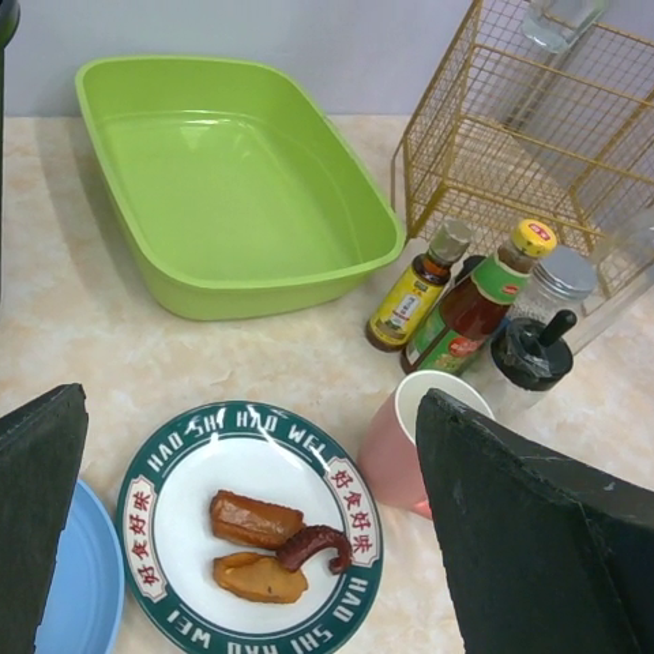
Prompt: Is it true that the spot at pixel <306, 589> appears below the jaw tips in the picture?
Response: yes

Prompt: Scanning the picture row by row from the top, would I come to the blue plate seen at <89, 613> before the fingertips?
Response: no

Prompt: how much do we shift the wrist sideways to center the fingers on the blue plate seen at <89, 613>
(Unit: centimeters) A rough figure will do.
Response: 10cm to the left

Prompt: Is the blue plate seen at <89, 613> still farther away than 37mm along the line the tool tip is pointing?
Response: no

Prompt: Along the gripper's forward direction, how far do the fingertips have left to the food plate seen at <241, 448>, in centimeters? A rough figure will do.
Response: 15cm

